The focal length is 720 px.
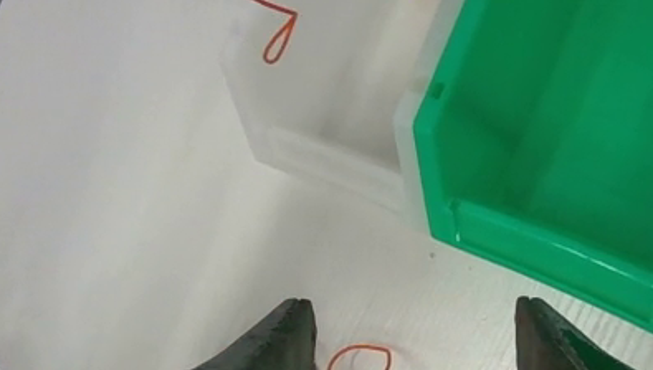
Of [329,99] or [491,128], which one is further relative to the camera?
[329,99]

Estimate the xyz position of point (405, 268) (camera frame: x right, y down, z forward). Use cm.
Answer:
(4.1, 4.3, 36.1)

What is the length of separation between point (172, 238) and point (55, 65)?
0.206 metres

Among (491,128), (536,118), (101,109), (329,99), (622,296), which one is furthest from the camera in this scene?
(101,109)

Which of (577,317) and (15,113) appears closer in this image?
(577,317)

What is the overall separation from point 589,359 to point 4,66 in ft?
2.034

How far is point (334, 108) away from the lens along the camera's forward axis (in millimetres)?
407

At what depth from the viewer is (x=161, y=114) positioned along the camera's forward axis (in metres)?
0.500

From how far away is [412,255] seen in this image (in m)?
0.361

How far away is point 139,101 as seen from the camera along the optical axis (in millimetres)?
517

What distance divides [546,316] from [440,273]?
0.744 feet

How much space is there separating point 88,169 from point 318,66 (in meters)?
0.223

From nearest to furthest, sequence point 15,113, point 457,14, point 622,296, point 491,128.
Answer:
point 622,296 → point 457,14 → point 491,128 → point 15,113

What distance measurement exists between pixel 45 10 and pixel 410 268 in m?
0.408

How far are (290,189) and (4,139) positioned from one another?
0.302 metres

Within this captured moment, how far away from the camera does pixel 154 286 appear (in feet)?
1.536

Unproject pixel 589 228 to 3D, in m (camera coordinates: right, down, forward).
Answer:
(0.117, 0.019, 0.306)

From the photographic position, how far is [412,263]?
1.180 feet

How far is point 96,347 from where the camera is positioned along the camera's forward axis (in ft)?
1.604

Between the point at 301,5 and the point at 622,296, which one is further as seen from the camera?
the point at 301,5

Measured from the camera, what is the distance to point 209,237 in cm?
44.9

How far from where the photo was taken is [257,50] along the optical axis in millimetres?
360

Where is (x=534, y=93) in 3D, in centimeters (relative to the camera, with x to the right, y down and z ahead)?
(9.7, -4.3, 32.5)
